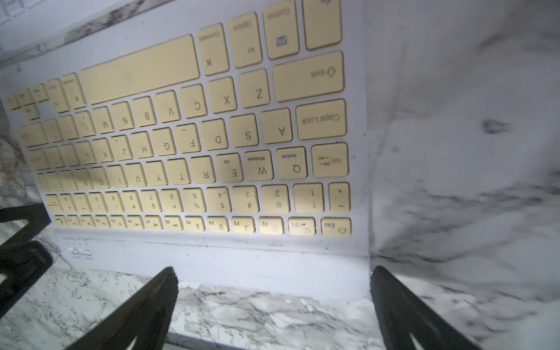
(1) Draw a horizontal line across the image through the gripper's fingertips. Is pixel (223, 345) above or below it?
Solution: Pixel (223, 345) appears below the gripper's fingertips in the image.
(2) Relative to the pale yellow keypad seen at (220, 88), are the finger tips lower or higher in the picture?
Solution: The finger tips are lower in the picture.
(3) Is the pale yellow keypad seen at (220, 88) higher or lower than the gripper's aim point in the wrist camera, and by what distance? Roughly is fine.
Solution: Nudge it 0.08 meters up.
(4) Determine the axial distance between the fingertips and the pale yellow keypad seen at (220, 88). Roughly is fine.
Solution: That'd be 0.04 meters.
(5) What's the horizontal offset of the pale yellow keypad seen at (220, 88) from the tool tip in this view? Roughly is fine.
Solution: Just about 0.03 meters to the left.
